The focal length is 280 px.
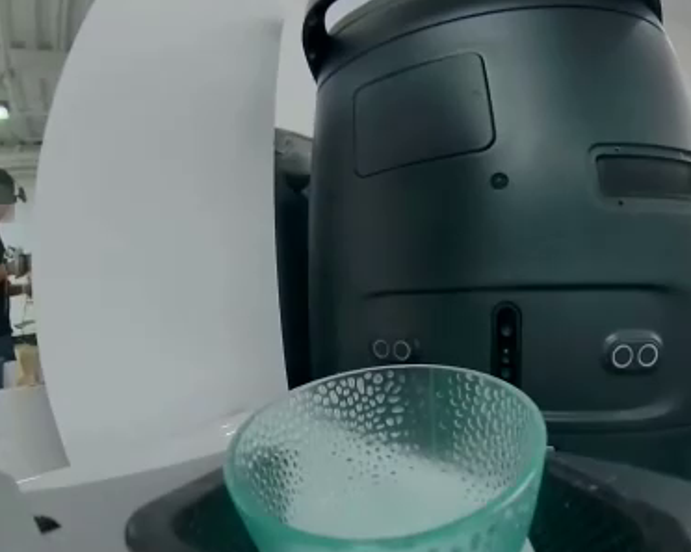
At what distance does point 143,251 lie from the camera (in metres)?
0.237

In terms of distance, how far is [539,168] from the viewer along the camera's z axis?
203 millimetres

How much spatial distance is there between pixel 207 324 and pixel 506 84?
374 millimetres

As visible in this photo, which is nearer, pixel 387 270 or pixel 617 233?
pixel 617 233

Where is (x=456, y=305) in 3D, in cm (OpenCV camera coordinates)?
(10.2, 2.7, 24.5)

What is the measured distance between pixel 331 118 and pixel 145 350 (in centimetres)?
33.4

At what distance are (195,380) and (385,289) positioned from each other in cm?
21.3

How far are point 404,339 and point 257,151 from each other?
0.883 ft

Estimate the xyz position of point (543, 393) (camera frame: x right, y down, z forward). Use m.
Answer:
(0.172, 0.102, 0.194)

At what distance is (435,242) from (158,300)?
0.263 metres

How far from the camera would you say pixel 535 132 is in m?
0.205

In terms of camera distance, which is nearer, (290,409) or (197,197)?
(290,409)

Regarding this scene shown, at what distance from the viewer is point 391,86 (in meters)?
0.293

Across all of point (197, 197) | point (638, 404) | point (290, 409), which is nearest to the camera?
point (290, 409)

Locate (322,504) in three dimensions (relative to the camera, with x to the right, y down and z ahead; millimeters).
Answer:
(-12, 83, 85)

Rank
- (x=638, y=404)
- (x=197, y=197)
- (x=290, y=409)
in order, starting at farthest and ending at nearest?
(x=197, y=197), (x=638, y=404), (x=290, y=409)

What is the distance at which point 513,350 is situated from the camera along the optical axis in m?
0.213

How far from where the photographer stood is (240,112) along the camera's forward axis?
0.305m

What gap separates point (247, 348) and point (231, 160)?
203mm

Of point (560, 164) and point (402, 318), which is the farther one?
point (402, 318)

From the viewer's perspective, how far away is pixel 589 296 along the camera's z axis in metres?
0.179

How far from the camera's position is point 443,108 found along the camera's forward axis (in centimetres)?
25.6

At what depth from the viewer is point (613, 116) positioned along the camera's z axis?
0.167 meters
